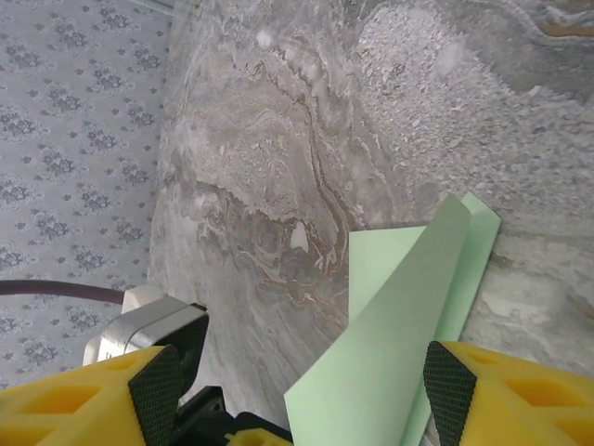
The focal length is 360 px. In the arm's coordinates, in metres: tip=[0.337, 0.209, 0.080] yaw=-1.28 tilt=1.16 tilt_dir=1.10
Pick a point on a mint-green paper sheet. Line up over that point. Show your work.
Mint-green paper sheet: at (415, 276)
Going straight down, the gripper lands at: (464, 345)
Gap right in the image: about -0.002 m
Gap up in the image: about 0.024 m
Image right, in the arm's axes = (cos(yaw), sin(yaw)) = (cos(-1.28), sin(-1.28)) = (0.287, -0.958)
Image up, in the arm's axes = (-sin(yaw), cos(yaw)) = (0.958, 0.287)
Move = gap right * image right + gap up * image up = -0.002 * (0.287, -0.958) + 0.024 * (0.958, 0.287) = (0.022, 0.009) m
Goal = tip + move = (0.337, 0.209) + (0.022, 0.009) = (0.359, 0.218) m
Distance to move = sqrt(0.022^2 + 0.009^2) = 0.024 m
Already lined up (within 0.02 m)? 0.024 >= 0.02, so no
